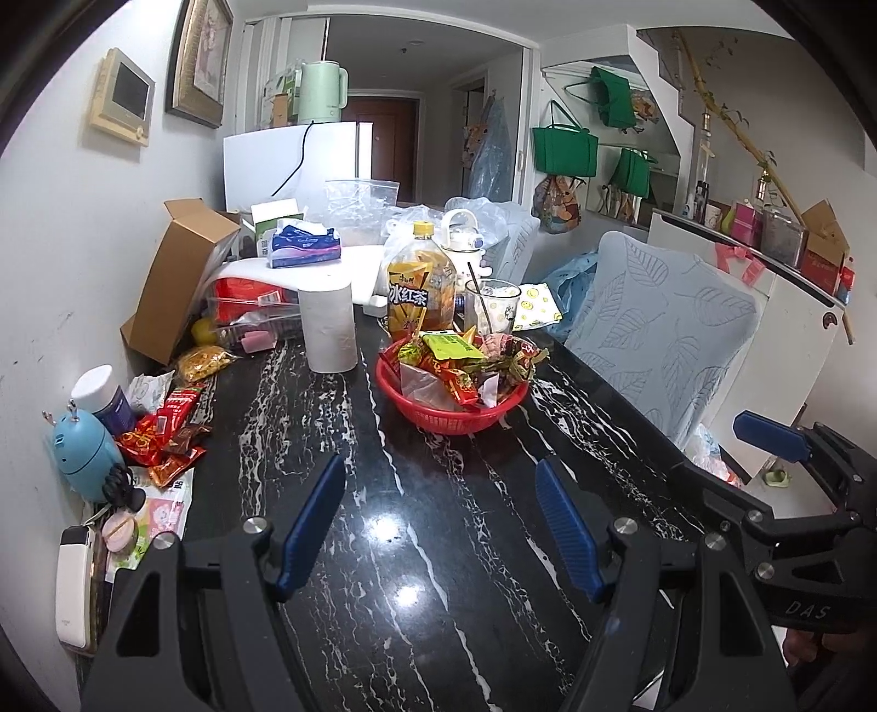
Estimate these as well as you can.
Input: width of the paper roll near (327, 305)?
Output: 73 millimeters
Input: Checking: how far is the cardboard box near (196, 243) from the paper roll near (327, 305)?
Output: 240 millimeters
